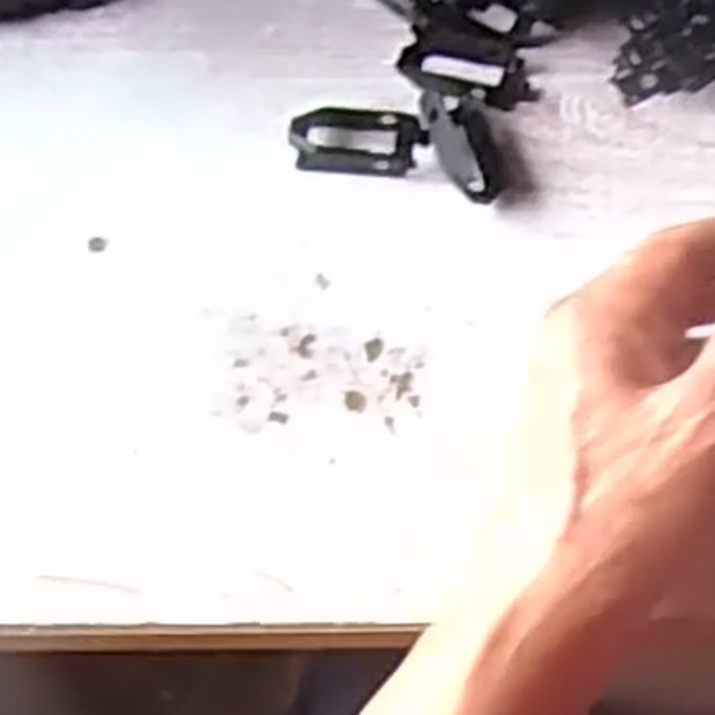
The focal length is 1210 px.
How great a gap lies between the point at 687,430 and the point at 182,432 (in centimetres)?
17.8

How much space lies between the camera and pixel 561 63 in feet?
1.51

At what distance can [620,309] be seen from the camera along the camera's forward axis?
328 mm

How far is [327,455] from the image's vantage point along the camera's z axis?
0.40m

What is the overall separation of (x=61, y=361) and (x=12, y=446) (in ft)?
0.11

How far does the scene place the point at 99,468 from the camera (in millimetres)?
405

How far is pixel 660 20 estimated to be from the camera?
1.457 feet

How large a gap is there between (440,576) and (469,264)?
113 mm

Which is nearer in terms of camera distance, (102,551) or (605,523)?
(605,523)

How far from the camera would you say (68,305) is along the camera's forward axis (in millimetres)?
434

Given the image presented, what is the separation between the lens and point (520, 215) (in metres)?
0.43

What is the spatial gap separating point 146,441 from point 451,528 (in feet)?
0.34

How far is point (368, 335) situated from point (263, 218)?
0.06m

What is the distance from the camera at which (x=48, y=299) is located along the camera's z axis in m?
0.44

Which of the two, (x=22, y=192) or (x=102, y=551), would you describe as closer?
(x=102, y=551)

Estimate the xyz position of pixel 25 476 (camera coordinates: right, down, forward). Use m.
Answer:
(-0.108, 0.039, 0.409)

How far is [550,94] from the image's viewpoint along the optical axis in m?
0.46

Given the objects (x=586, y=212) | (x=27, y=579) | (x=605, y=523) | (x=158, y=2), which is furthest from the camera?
(x=158, y=2)

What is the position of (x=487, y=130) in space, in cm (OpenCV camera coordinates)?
(4.9, -8.5, 44.8)

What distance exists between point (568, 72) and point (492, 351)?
0.12 metres

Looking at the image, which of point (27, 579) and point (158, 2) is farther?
point (158, 2)

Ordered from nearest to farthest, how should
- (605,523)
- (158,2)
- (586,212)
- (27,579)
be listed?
(605,523)
(27,579)
(586,212)
(158,2)

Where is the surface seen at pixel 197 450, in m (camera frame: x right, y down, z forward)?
(-0.052, 0.031, 0.404)
